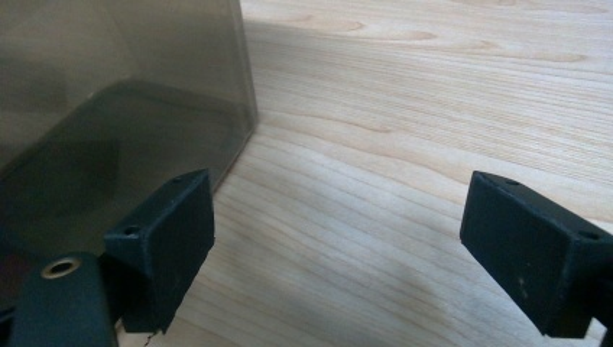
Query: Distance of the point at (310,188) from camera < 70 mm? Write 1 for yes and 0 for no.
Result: 0
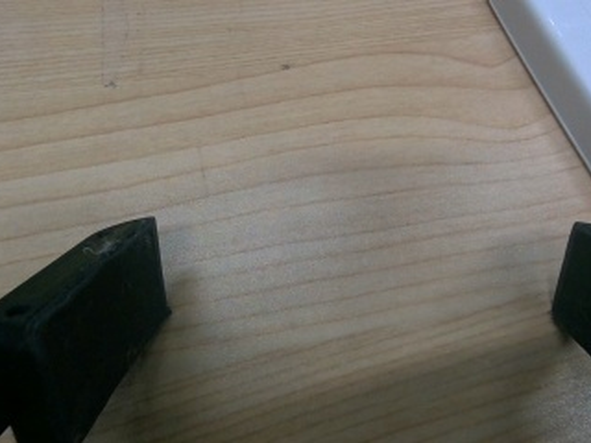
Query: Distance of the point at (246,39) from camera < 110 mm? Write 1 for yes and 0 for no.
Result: 0
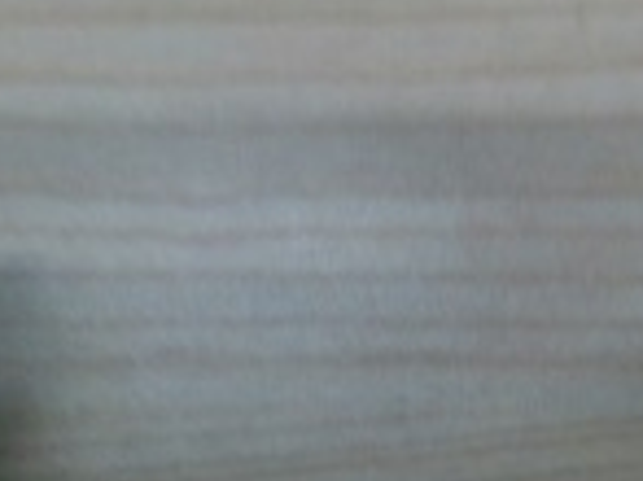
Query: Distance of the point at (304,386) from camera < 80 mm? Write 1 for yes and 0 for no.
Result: 0
